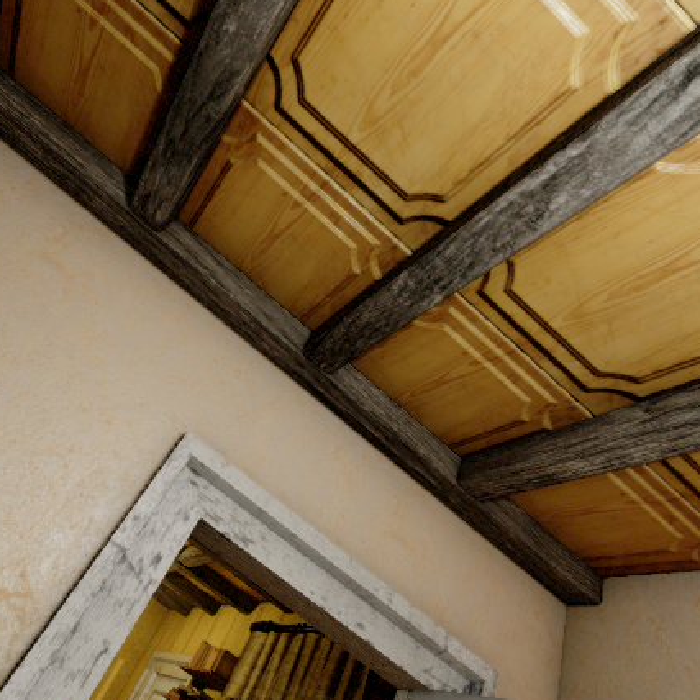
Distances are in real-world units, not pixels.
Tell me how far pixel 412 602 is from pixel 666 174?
66.0 inches

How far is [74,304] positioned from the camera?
175cm

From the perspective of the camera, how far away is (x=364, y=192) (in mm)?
1605

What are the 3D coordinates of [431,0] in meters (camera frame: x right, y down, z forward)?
(0.18, -0.80, 1.20)

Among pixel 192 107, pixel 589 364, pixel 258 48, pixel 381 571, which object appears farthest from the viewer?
pixel 381 571

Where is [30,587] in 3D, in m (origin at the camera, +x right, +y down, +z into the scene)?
(-0.88, 0.65, 1.38)

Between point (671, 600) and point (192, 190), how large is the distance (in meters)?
2.45

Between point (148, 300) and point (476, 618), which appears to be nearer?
point (148, 300)

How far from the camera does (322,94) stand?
1.44 meters

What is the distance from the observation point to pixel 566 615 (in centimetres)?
258

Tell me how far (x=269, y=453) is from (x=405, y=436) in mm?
573

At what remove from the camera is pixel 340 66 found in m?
1.37

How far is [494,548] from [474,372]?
0.98m

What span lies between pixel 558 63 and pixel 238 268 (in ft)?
4.13

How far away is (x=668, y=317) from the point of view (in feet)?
5.12

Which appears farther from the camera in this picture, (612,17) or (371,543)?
(371,543)

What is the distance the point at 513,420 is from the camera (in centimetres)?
207

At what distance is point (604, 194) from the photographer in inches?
50.2

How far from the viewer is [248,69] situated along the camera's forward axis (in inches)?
53.3

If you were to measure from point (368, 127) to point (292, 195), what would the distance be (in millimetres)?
361

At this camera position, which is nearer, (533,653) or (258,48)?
(258,48)

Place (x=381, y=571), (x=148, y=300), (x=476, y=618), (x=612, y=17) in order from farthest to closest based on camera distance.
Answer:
(x=476, y=618) > (x=381, y=571) > (x=148, y=300) > (x=612, y=17)

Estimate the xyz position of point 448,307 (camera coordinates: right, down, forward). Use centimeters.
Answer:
(32, -15, 180)
